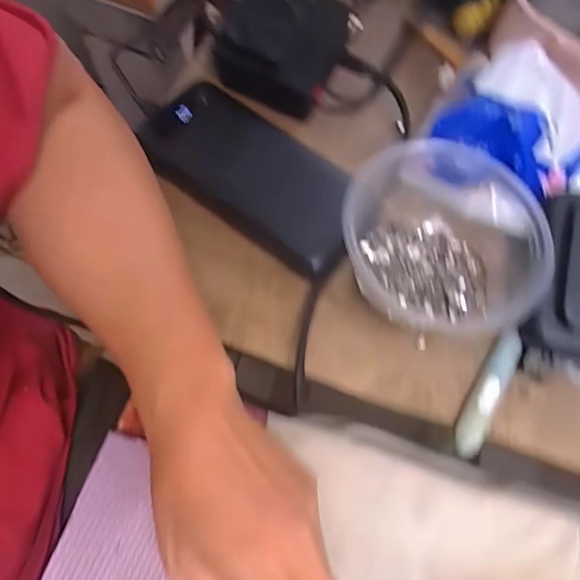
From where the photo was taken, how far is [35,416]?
0.306 m

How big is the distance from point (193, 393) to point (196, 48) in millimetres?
407

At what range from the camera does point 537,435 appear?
0.848 ft

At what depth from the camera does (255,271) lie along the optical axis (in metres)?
0.282

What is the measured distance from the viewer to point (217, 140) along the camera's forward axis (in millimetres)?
297

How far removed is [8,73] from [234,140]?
135 mm

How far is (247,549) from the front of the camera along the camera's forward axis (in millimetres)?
173

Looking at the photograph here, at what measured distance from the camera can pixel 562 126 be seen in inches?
11.59

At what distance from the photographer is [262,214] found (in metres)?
0.288

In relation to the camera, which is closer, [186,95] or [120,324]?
[120,324]

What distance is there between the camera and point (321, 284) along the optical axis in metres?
0.270

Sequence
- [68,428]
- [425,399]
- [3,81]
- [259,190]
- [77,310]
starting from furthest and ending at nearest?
1. [68,428]
2. [259,190]
3. [425,399]
4. [77,310]
5. [3,81]

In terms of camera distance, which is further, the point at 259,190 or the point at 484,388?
the point at 259,190

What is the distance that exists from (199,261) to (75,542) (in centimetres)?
16.9

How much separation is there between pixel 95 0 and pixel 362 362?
0.434 meters

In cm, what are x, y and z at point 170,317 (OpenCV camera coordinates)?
(-6.2, 1.4, 22.7)

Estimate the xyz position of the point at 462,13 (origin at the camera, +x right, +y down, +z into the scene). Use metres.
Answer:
(0.141, -0.226, 0.358)

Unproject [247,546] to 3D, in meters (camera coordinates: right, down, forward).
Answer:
(-0.017, 0.101, 0.174)

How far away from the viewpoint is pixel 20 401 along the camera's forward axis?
0.989 feet

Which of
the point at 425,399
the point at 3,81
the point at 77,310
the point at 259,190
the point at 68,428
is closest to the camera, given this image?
the point at 3,81

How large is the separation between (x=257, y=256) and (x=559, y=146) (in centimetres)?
22.4

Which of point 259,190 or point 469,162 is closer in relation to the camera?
point 469,162

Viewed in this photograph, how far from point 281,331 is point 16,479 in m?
0.205
